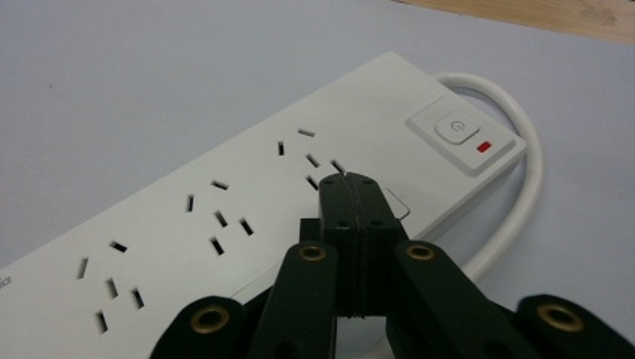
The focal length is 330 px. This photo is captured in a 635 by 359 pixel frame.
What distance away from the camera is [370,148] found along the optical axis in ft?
0.46

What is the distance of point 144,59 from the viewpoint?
23.1cm

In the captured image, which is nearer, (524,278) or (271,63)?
(524,278)

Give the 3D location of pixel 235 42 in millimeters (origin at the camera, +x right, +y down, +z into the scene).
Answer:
(-58, -99, 234)

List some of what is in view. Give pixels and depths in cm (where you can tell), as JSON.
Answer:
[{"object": "white cord", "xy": [530, 186]}, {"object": "switch", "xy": [457, 130], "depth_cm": 13.9}, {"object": "power strip", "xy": [225, 217], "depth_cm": 12.7}]

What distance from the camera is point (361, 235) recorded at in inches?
3.10

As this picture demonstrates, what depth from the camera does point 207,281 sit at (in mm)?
114

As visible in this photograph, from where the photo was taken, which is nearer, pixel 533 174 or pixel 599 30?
pixel 533 174

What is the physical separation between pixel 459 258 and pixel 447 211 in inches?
1.11

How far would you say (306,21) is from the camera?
242 millimetres

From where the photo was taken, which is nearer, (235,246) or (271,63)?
(235,246)

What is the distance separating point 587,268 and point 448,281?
0.11m

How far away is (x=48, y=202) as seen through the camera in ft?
0.55

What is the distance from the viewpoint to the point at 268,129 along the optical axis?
151mm

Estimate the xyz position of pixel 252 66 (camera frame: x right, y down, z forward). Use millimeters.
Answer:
(-43, -76, 218)

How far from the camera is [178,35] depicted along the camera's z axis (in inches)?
9.62

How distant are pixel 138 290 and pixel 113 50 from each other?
0.20 metres

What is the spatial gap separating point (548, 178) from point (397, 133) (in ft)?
0.26
